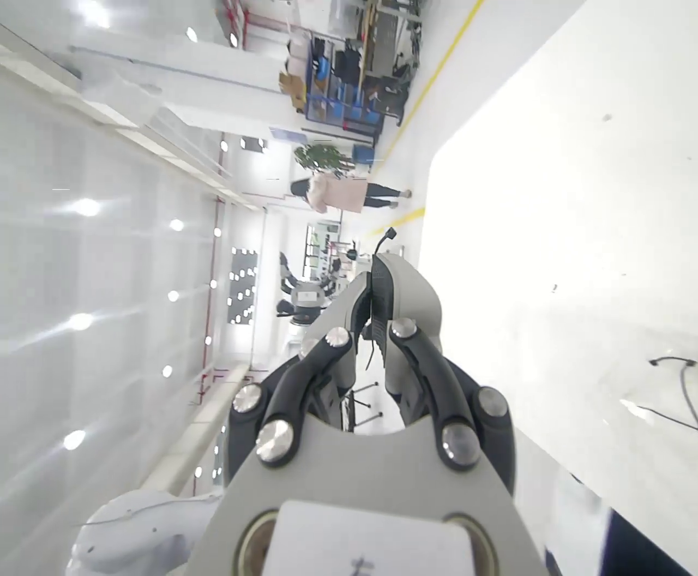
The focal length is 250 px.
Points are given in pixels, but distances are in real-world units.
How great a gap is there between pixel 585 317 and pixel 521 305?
0.09m

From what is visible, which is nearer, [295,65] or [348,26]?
[348,26]

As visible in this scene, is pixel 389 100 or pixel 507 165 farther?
pixel 389 100

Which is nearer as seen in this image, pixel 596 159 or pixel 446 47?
pixel 596 159

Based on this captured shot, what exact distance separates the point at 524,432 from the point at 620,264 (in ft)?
0.84

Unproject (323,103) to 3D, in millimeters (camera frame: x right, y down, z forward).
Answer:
(-838, -2988, 4371)

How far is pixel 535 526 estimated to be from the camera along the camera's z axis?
3.250ft

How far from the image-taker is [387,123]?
4452 mm

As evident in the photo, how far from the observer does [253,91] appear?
14.329 ft

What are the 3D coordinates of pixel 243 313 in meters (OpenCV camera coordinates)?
(-3.722, 1.291, 7.113)

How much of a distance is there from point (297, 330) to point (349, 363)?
47.0cm

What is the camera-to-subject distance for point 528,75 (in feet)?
1.35

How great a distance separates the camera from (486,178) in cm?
49.2

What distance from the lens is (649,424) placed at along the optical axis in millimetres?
219

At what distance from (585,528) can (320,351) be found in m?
0.83

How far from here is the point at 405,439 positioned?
61 mm

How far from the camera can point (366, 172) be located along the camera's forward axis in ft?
18.39
